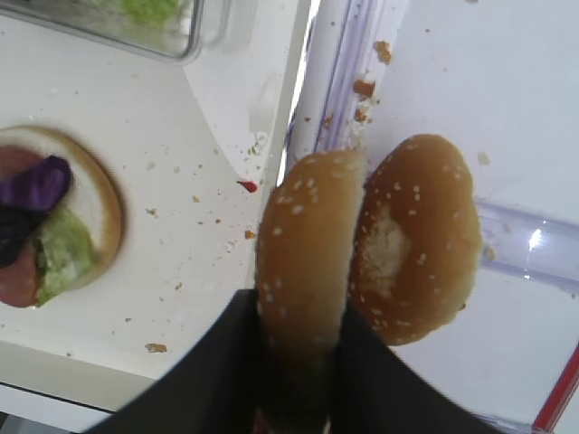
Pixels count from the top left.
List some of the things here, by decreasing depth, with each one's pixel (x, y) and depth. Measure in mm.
red stick: [564, 388]; 256 mm
open burger: [61, 213]; 232 mm
shredded green lettuce: [67, 252]; 229 mm
clear plastic container: [167, 30]; 208 mm
clear plastic container: [497, 80]; 203 mm

